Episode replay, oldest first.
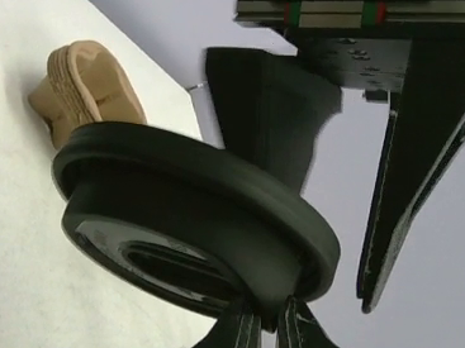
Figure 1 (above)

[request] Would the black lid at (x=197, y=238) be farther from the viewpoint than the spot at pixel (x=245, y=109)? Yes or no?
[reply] no
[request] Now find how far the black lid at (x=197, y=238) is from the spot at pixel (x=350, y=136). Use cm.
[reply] 79 cm
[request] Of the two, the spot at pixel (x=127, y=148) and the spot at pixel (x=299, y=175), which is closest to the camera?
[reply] the spot at pixel (x=127, y=148)
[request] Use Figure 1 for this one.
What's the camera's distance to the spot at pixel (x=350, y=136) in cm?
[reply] 87 cm
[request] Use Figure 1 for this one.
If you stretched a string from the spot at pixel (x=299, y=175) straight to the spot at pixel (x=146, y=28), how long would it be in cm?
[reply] 74 cm
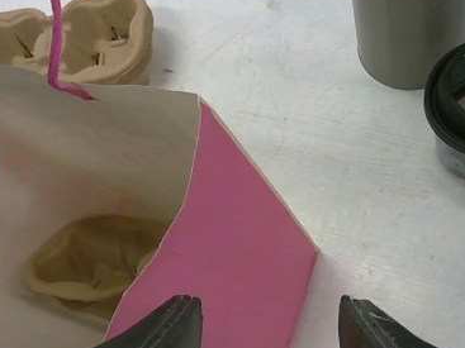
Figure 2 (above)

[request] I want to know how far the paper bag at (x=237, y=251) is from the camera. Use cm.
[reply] 24 cm
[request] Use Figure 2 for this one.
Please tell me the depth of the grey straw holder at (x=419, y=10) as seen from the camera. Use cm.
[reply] 36 cm
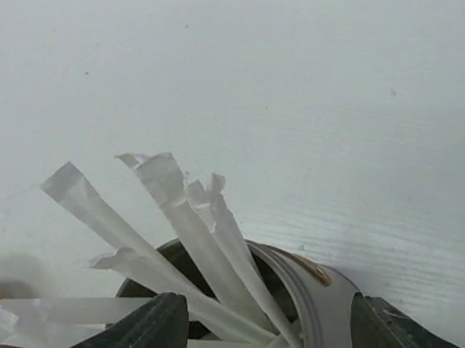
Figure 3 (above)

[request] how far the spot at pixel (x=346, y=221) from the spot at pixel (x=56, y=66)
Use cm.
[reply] 34 cm
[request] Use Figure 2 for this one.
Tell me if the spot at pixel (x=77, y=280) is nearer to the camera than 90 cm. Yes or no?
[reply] yes
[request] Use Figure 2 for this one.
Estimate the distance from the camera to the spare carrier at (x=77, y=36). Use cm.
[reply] 55 cm
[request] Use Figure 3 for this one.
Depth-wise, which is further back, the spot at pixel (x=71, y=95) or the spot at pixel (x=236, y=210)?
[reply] the spot at pixel (x=71, y=95)
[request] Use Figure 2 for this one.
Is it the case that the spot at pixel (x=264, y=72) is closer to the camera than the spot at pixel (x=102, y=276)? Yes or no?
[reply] no
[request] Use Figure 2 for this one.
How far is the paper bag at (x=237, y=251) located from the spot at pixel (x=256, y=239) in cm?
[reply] 3 cm
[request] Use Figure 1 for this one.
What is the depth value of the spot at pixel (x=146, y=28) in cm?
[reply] 87 cm
